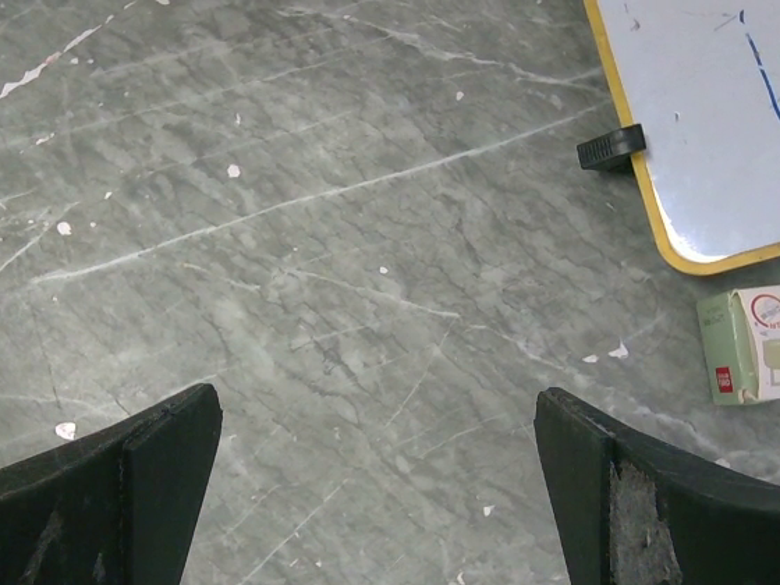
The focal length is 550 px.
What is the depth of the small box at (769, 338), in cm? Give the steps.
True size ≈ 5.3 cm
Opposite edges: (764, 287), (776, 399)
Apparent size = √((776 − 764)² + (399 − 287)²) = 113 px
Distance = focal length × true size ÷ apparent size = 550 × 5.3 ÷ 113 = 25.8 cm
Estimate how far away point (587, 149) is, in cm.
27.4
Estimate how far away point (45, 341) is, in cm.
28.2
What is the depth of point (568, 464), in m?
0.123
